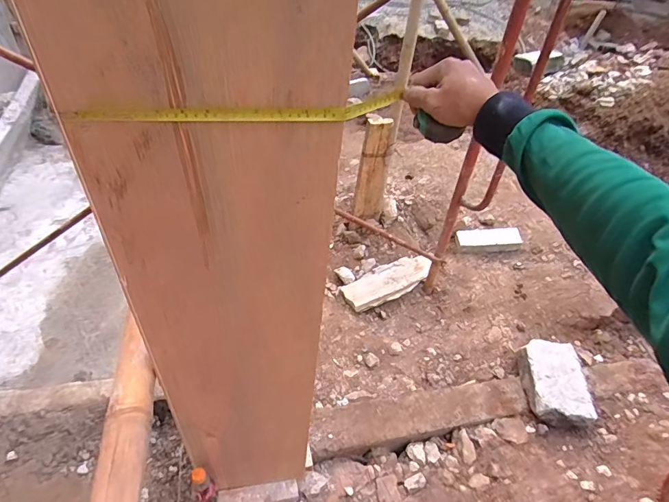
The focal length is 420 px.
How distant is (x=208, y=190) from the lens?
51.9cm

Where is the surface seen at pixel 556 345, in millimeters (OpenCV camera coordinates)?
(878, 372, 1658)

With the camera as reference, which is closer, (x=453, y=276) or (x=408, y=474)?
(x=408, y=474)

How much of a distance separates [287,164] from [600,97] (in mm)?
2584

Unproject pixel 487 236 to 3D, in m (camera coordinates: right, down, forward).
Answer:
(0.746, -0.069, 2.054)

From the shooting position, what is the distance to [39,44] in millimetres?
368

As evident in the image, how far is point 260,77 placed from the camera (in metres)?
0.433

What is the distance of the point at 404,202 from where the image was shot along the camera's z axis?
2168mm

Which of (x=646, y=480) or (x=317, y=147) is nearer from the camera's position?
(x=317, y=147)

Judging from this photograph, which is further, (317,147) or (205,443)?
(205,443)

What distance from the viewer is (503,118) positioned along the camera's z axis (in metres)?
0.434

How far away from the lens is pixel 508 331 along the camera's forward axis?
5.999 feet

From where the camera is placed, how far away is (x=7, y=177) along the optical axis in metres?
2.267

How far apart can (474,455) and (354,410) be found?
0.439 m

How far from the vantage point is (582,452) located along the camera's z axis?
4.838ft

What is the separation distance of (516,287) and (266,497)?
137.7cm

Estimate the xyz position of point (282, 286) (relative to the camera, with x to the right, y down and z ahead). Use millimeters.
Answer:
(-85, 58, 688)

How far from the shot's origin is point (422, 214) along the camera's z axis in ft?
7.217

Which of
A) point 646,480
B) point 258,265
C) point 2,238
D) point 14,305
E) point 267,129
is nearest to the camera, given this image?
point 267,129

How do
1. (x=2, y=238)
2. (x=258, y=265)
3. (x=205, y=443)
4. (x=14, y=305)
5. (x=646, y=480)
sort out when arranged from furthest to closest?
1. (x=2, y=238)
2. (x=14, y=305)
3. (x=646, y=480)
4. (x=205, y=443)
5. (x=258, y=265)

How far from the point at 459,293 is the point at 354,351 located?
566mm

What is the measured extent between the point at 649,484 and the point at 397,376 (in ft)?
2.848

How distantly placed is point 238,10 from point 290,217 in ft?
0.851
